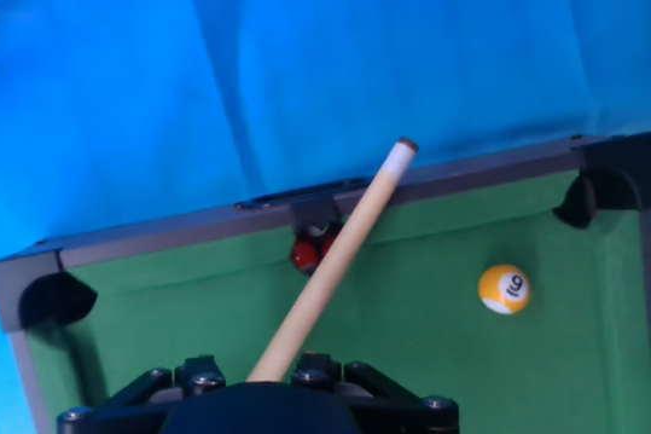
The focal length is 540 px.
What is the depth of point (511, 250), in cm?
30.3
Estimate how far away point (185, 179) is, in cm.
34.9
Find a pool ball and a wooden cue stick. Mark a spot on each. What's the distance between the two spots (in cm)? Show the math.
Pool ball: at (504, 288), depth ≈ 28.2 cm
Wooden cue stick: at (286, 342), depth ≈ 27.9 cm
Offset in the image plane ≈ 11.5 cm
Depth offset = 28.2 - 27.9 = 0.3 cm
Straight-line distance = sqrt(offset in the image plane^2 + depth offset^2) = sqrt(11.5^2 + 0.3^2) = 11.5 cm
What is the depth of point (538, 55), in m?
0.341
